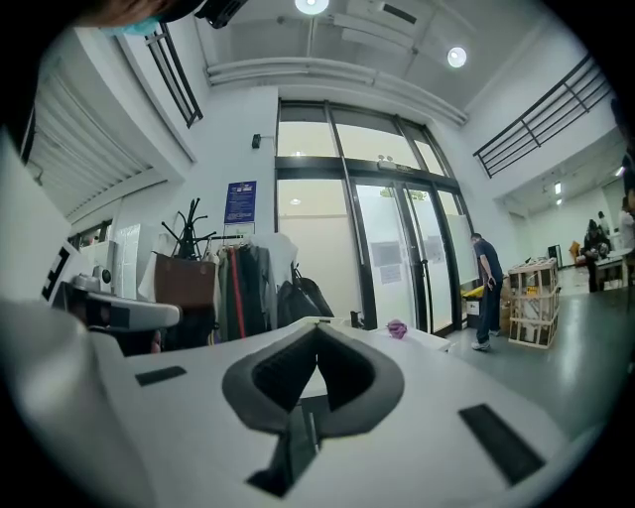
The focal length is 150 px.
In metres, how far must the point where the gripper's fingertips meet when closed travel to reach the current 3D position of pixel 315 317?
0.79

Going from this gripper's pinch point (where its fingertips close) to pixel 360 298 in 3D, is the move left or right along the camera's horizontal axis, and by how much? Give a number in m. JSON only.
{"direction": "right", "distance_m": 0.518}

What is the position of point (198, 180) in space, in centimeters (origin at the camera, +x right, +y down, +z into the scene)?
(-129.2, -79.5, 131.1)

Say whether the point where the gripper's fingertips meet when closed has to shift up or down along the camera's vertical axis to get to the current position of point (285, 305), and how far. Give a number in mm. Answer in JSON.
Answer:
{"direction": "down", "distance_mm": 312}

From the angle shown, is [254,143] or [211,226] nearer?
[211,226]

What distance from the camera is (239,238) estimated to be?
110.4 centimetres

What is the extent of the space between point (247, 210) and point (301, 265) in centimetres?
78.4

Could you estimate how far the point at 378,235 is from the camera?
70.77 inches

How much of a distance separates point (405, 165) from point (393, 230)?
1251mm

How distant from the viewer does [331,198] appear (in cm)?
185.3

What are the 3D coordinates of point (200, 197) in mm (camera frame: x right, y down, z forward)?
(-1186, -558, 1273)

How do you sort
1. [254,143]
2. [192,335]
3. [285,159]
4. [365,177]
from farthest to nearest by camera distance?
[365,177], [285,159], [254,143], [192,335]

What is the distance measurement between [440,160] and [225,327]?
442.3cm

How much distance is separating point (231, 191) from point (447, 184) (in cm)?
353.2

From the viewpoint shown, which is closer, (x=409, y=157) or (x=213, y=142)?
(x=213, y=142)

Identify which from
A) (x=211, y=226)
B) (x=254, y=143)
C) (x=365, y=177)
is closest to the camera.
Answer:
(x=211, y=226)

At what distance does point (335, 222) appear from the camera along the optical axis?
5.844 ft

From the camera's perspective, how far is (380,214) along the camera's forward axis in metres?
1.87

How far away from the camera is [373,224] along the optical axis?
5.964ft

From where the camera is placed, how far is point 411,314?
1683 millimetres

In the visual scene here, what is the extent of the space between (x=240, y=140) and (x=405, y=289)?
9.122 ft

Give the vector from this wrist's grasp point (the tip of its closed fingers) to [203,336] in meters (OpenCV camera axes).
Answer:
(-0.610, 0.416, 0.538)

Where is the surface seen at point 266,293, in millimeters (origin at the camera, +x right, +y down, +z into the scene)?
(-325, 272, 936)

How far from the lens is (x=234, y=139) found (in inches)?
57.44

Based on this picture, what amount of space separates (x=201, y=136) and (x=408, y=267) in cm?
330.8

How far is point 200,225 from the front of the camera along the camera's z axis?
3.986 ft

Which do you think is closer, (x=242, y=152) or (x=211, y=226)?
(x=211, y=226)
